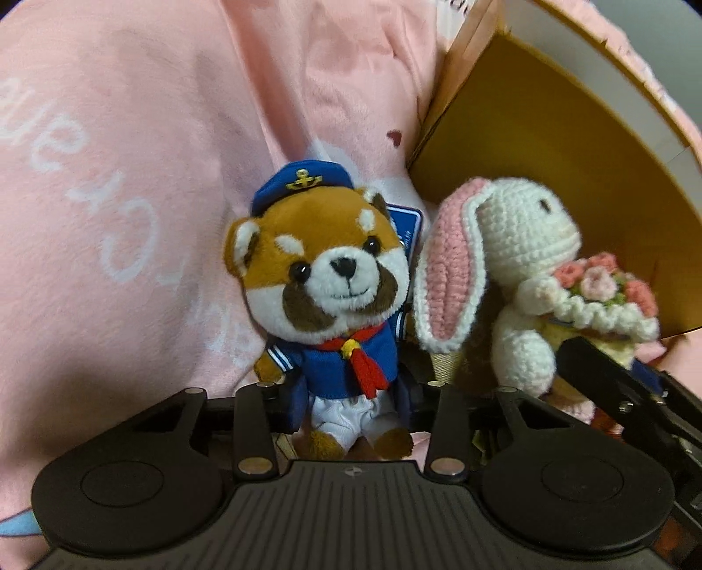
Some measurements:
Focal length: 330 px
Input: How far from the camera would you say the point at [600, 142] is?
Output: 9 centimeters
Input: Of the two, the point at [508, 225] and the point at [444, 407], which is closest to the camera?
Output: The point at [444, 407]
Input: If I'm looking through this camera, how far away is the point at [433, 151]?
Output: 13 centimeters
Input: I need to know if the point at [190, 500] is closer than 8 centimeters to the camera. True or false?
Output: True
